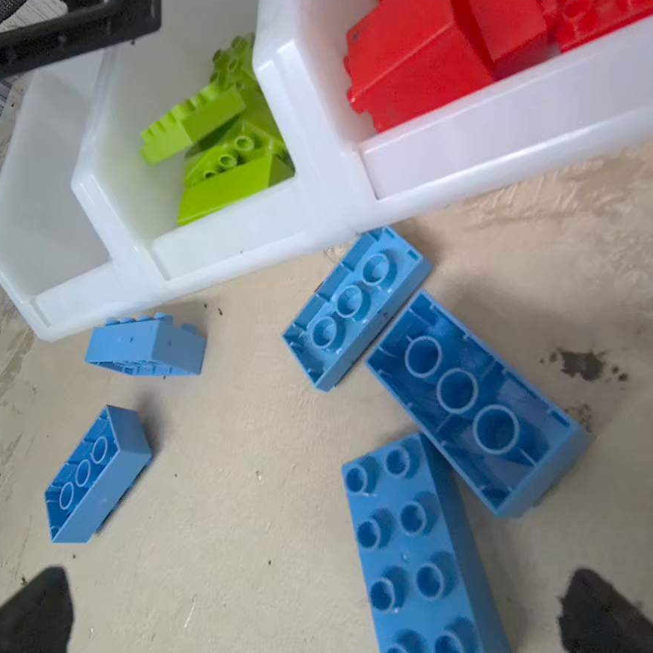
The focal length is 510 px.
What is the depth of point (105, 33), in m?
0.15
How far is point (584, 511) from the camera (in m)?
0.14
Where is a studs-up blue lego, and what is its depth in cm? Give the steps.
Location: (425, 562)
Opposite edges: (365, 585), (476, 548)
Size in the image = √((476 − 365)² + (585 − 548)²) = 117 px
Actual size ≈ 3.5 cm
Depth = focal length × actual size / size in the image = 510 × 3.5 / 117 = 15.3 cm
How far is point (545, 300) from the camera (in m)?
0.17
